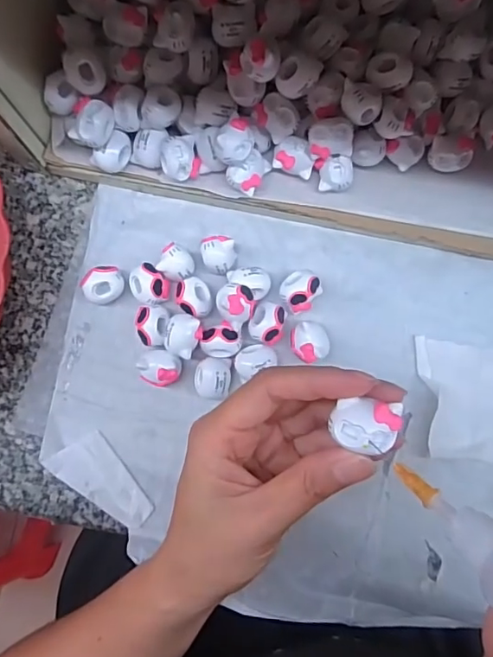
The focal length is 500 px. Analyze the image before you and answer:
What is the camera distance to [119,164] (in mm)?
310

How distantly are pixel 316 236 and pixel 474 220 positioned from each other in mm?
98

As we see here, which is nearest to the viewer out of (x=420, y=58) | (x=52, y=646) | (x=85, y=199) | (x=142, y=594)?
(x=142, y=594)

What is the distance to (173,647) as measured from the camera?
0.238 meters

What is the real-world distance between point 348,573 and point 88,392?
19.3 cm

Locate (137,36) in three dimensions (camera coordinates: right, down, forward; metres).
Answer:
(-0.062, -0.165, 0.283)

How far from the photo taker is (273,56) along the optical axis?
0.262 metres

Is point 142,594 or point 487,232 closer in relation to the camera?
point 142,594

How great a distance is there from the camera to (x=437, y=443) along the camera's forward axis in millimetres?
297

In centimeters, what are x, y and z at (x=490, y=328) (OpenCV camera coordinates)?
(15.3, 0.0, 31.3)

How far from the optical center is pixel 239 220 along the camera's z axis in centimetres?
33.0

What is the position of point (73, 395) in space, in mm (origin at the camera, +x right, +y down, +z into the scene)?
(-108, 42, 314)

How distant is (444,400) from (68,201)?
27.2cm

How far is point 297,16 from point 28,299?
236 millimetres

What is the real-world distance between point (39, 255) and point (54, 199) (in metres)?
0.040

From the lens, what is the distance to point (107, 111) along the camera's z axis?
0.288 metres

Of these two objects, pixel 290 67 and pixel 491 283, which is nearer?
pixel 290 67

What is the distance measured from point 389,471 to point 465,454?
0.046 meters

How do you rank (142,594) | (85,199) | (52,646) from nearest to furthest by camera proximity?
(142,594) < (52,646) < (85,199)

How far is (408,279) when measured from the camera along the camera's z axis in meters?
0.318

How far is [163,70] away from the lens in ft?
0.948

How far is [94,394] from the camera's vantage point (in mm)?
313
